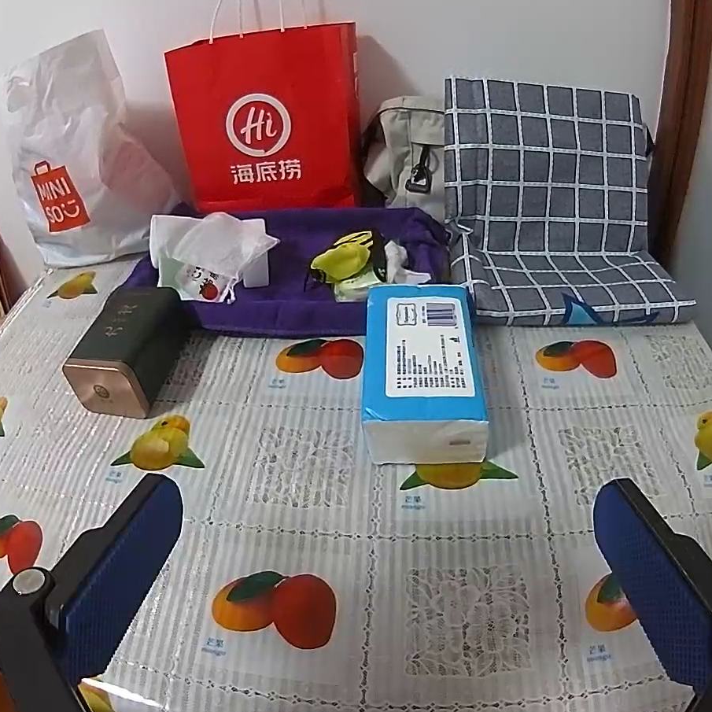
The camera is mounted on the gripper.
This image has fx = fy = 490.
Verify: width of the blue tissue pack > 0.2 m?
no
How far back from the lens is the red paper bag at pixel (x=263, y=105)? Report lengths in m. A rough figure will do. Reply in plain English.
Roughly 0.54 m from the viewpoint.
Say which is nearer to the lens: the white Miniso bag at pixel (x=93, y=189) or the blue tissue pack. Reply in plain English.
The blue tissue pack is closer to the camera.
